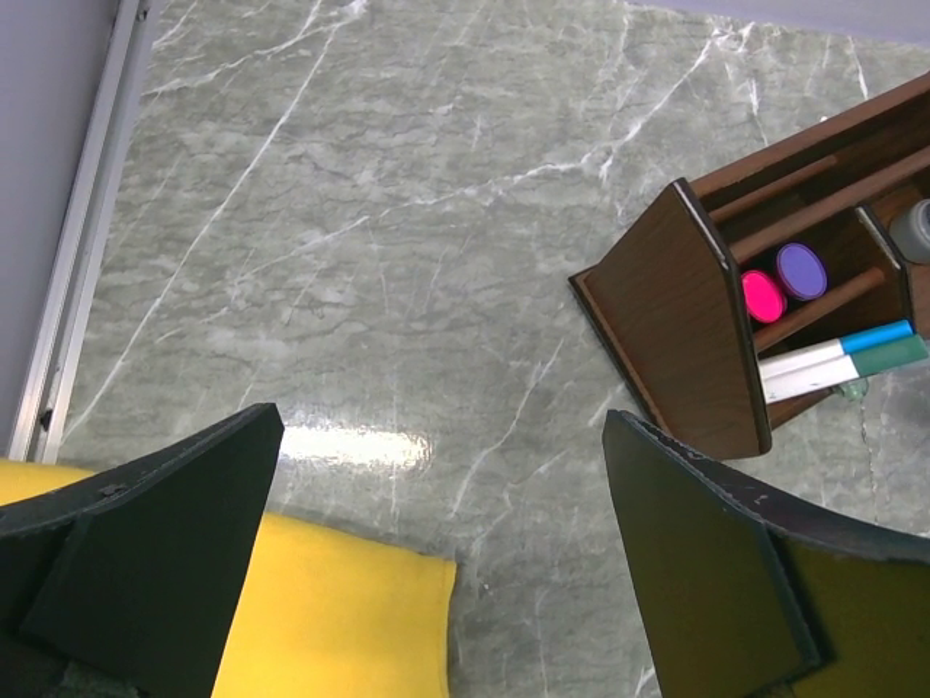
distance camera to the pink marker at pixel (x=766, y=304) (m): 0.26
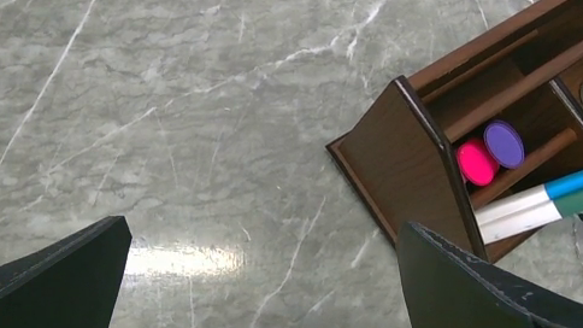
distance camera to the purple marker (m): 0.25
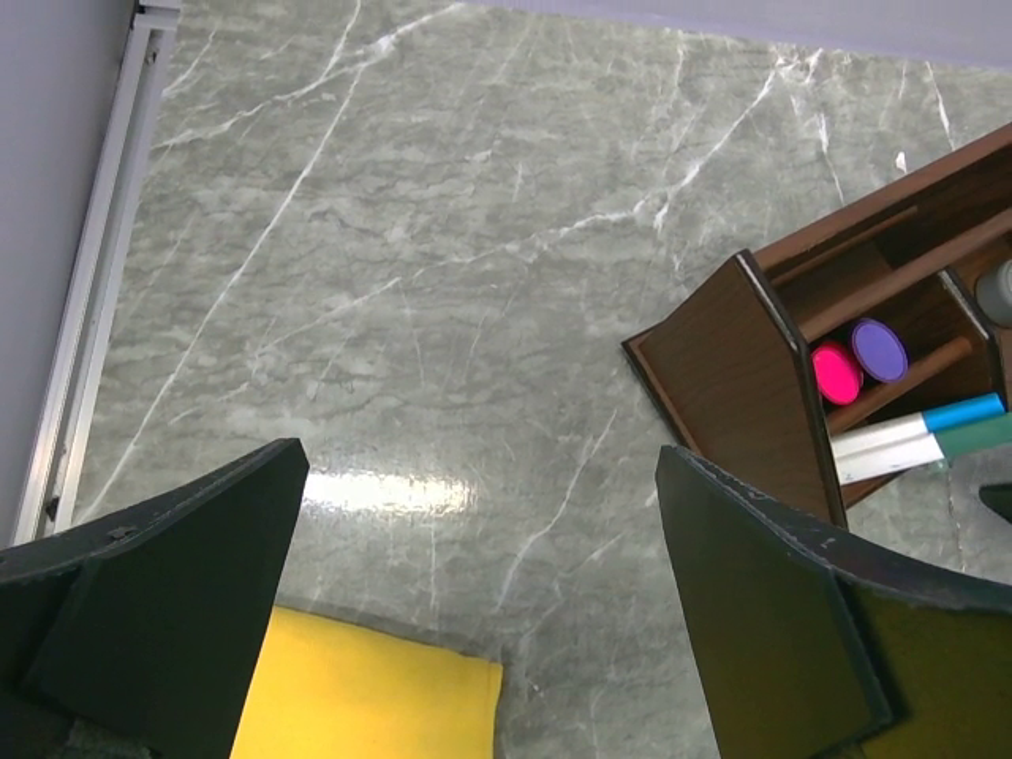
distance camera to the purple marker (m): 0.24
